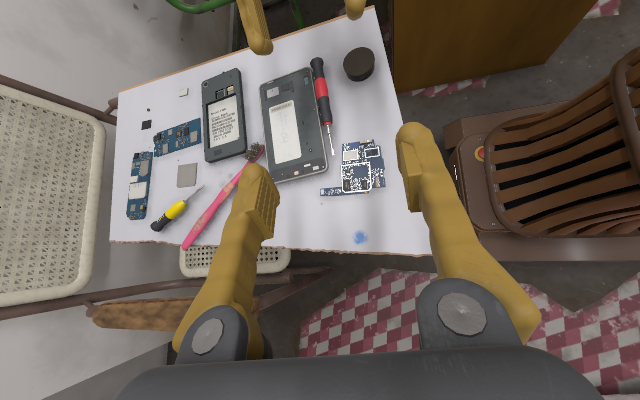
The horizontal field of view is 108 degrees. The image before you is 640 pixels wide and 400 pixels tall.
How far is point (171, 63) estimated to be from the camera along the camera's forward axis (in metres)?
0.923

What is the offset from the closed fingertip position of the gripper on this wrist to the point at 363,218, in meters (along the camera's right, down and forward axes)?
(0.041, 0.039, 0.123)

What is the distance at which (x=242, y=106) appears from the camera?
0.327 meters

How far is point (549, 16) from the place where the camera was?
0.659 meters

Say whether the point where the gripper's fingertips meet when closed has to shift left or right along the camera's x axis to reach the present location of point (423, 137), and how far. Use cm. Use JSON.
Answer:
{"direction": "right", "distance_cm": 4.1}

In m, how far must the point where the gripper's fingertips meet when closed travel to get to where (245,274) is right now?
0.074

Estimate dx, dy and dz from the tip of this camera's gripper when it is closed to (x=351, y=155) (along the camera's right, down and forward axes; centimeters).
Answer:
(3.0, -3.3, 13.5)

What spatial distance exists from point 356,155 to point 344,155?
0.014m

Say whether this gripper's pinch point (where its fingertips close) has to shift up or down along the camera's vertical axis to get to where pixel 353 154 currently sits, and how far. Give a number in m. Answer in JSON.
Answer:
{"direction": "up", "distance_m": 0.034}

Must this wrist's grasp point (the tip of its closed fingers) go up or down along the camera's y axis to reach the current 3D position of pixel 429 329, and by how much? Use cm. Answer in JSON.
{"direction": "down", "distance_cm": 4.6}

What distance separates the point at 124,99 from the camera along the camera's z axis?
418mm

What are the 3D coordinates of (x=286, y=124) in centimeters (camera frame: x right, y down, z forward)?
(-4.3, -9.7, 30.0)

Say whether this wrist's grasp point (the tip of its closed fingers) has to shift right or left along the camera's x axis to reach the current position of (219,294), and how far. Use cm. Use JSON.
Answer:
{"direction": "left", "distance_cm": 4.0}

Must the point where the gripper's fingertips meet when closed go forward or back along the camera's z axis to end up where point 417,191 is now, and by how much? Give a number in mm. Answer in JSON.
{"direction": "back", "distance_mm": 38}

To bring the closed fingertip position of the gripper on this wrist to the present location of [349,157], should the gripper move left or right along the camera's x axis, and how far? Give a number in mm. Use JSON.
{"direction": "right", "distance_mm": 27}

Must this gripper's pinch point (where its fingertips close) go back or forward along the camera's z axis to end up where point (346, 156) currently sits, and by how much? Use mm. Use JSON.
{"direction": "forward", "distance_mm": 137}

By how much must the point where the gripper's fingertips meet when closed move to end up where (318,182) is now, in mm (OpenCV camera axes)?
(-9, -2, 146)

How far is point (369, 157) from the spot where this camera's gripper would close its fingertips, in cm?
14.2
